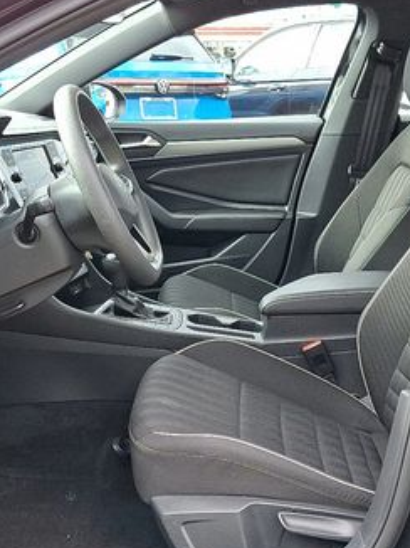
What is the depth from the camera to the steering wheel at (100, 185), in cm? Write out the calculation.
Opposite edges: (64, 85), (144, 286)
True size parallel to the image plane ≈ 37.5 cm
Apparent size = sqrt((144 - 64)^2 + (286 - 85)^2) = 216 px
Focal length ≈ 780 px
Distance = focal length * true size / apparent size = 780 * 37.5 / 216 = 135.4 cm
